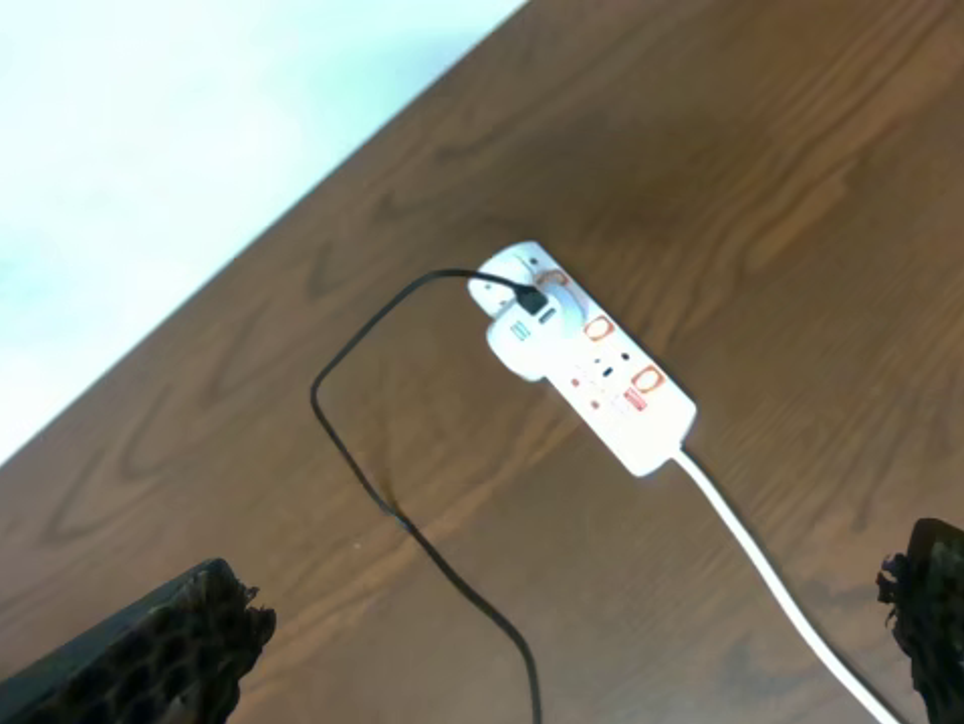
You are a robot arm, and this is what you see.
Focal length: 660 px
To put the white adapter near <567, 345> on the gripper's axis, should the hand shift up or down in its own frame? down
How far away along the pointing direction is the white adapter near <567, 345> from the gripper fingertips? 14.4 inches
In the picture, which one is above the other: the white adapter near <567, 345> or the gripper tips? the white adapter near <567, 345>
